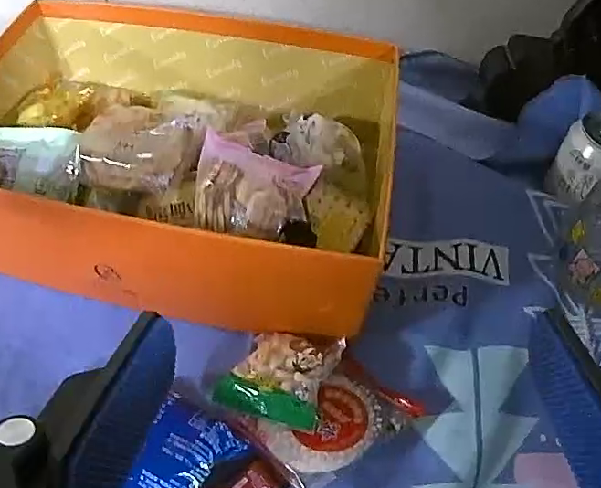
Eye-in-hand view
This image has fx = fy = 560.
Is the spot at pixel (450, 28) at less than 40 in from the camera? Yes.
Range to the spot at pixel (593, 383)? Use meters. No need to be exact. 0.09 m.
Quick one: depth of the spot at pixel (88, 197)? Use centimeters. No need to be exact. 39 cm.
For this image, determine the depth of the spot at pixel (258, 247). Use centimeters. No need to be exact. 31 cm.
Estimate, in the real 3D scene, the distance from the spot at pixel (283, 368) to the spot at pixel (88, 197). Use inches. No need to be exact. 7 in.
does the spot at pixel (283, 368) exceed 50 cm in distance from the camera No.
